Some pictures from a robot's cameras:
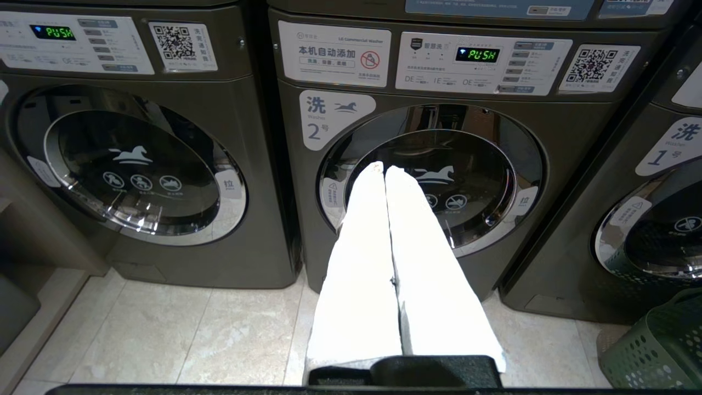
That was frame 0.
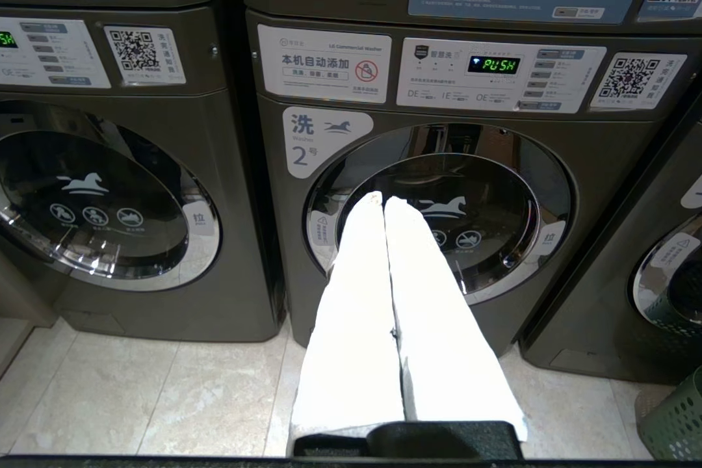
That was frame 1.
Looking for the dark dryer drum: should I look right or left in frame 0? left
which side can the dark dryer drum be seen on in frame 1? left
